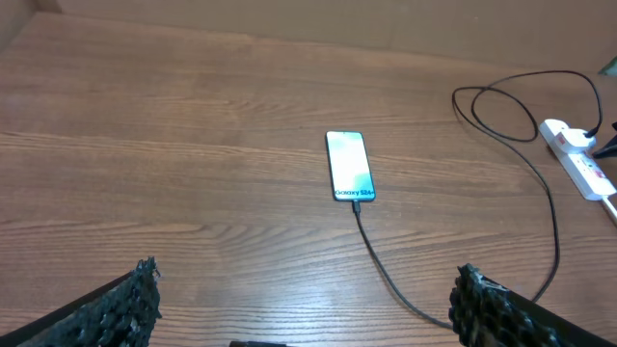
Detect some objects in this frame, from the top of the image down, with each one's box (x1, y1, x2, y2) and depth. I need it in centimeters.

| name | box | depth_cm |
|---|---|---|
| white power strip | [539, 120, 617, 223] | 62.9 |
| white charger plug | [553, 127, 596, 153] | 65.8 |
| smartphone | [326, 131, 376, 201] | 57.0 |

